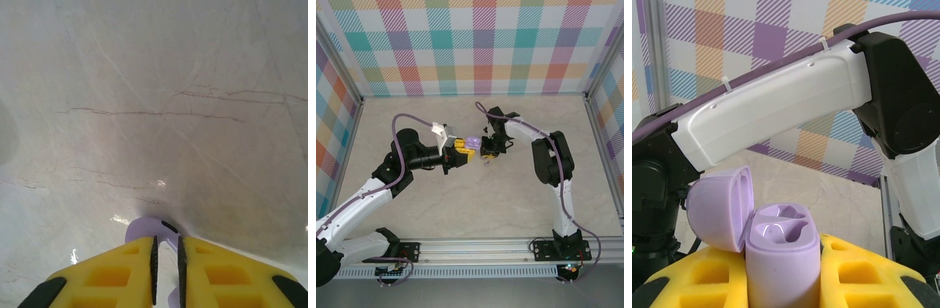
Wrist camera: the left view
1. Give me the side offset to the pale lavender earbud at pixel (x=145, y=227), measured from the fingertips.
0.9 centimeters left
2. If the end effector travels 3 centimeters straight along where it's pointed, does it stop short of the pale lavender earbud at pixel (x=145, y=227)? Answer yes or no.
no
